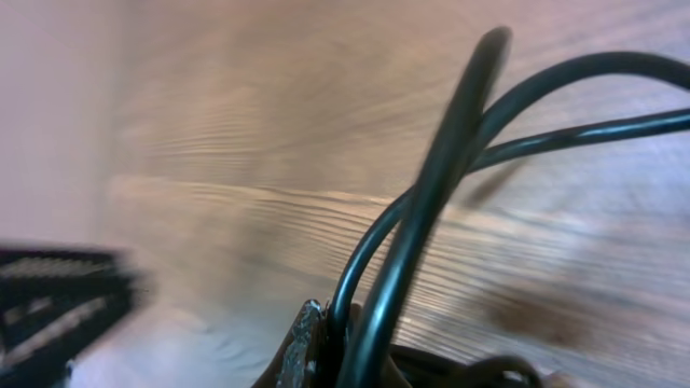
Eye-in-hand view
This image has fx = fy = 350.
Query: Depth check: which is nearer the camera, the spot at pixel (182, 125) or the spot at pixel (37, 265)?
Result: spot at pixel (37, 265)
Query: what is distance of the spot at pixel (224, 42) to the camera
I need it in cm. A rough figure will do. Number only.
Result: 46
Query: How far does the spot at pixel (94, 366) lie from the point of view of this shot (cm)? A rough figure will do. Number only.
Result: 62
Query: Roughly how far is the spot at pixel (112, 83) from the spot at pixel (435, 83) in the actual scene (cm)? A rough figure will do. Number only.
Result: 74
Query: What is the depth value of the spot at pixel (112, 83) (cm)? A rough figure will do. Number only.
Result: 72
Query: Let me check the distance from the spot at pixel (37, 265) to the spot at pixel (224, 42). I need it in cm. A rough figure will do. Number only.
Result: 36
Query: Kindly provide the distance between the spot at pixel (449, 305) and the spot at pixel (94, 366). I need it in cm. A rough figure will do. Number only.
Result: 69
